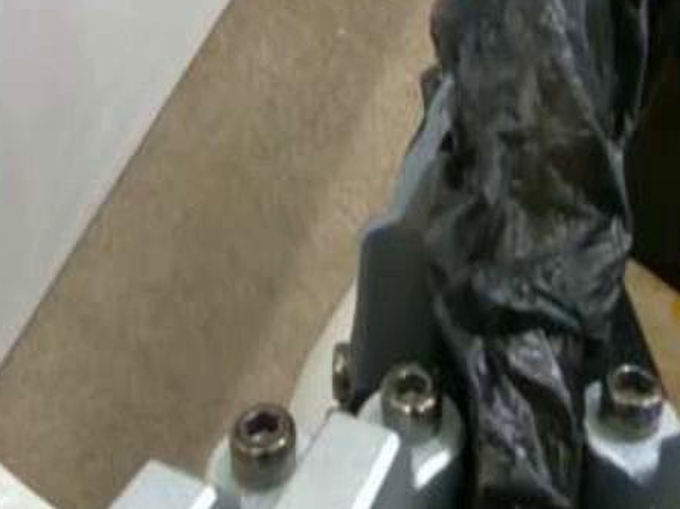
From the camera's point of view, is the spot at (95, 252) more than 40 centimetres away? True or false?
true

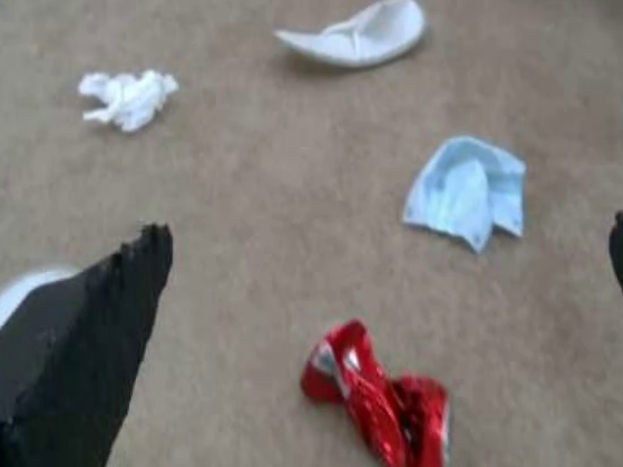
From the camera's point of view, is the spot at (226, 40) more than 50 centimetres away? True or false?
true

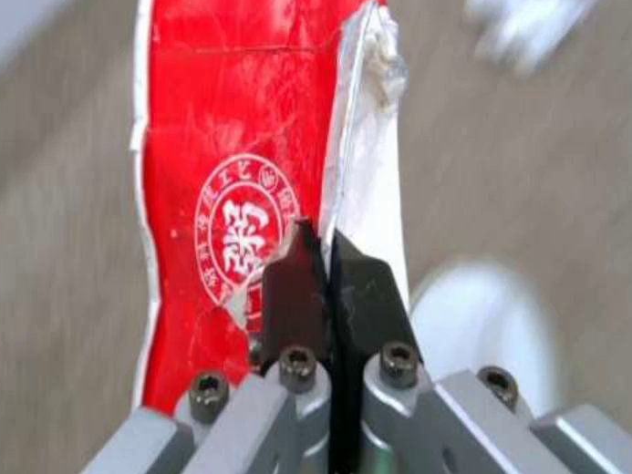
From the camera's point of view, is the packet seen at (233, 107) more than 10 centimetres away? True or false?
true

